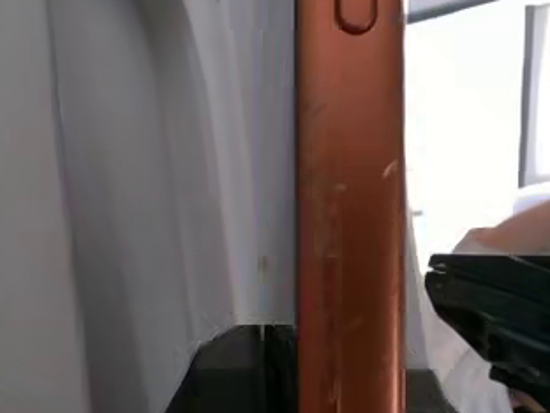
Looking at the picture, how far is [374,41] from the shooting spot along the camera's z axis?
0.07 meters

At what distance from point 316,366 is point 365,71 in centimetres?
2.6

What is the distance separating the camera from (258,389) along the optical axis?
2.86 inches

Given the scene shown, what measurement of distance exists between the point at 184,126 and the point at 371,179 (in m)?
0.14

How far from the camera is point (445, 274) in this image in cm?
19.0

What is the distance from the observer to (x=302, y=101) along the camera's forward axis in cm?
6.4

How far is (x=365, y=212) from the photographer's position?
0.202ft

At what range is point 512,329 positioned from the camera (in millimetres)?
193

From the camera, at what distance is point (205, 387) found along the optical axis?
0.07 metres

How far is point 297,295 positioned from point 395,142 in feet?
0.05

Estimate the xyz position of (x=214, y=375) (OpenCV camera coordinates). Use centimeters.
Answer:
(-0.7, 1.9, 7.5)

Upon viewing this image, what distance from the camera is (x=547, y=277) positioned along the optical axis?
0.20 m

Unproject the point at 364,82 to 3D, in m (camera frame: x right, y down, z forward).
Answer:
(0.008, -0.011, 0.064)

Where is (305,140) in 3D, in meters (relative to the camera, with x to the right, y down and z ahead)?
(0.003, -0.006, 0.063)

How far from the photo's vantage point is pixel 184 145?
0.632 ft
